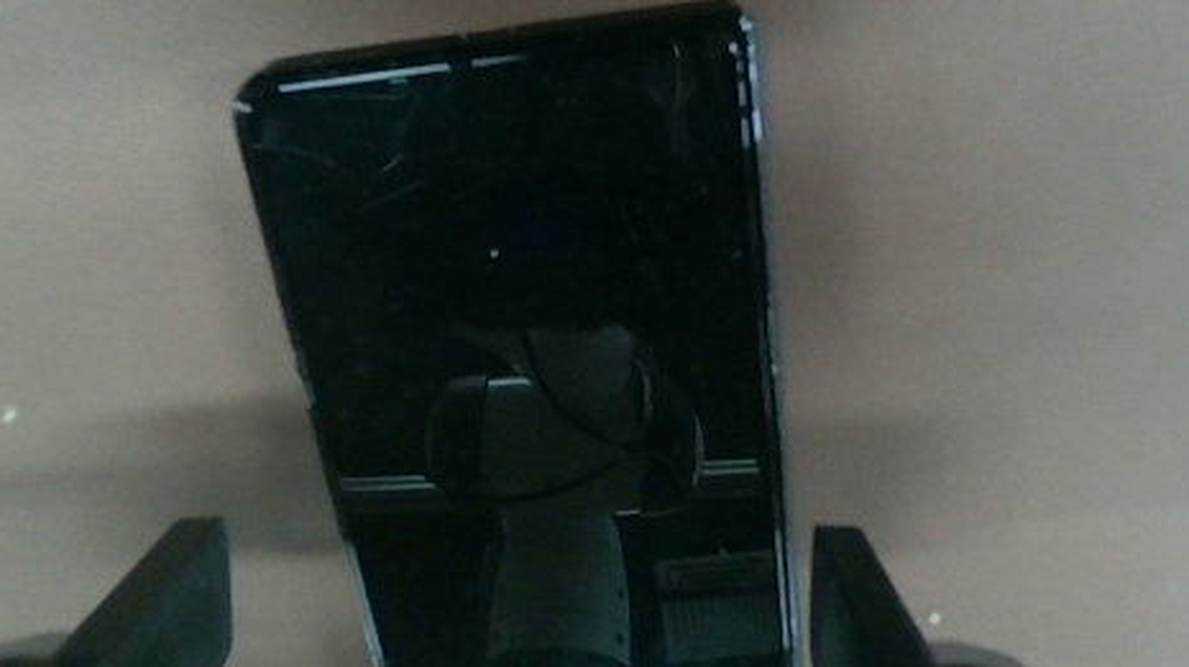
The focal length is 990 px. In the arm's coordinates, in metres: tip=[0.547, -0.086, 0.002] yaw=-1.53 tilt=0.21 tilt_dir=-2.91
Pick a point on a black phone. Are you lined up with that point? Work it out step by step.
Black phone: pixel (535, 341)
Going straight down, the gripper lands at: (529, 548)
Gap right in the image ~ 0.003 m
Gap up in the image ~ 0.042 m
Image right, in the arm's axes = (cos(yaw), sin(yaw)) = (cos(-1.53), sin(-1.53)) = (0.041, -0.999)
Image up, in the arm's axes = (-sin(yaw), cos(yaw)) = (0.999, 0.041)
Move = gap right * image right + gap up * image up = 0.003 * (0.041, -0.999) + 0.042 * (0.999, 0.041) = (0.042, -0.001) m
Target = tip + move = (0.547, -0.086) + (0.042, -0.001) = (0.589, -0.087) m
Distance to move = sqrt(0.042**2 + (-0.001)**2) = 0.042 m
Lined up (within 0.02 m)? 0.042 >= 0.02, so no
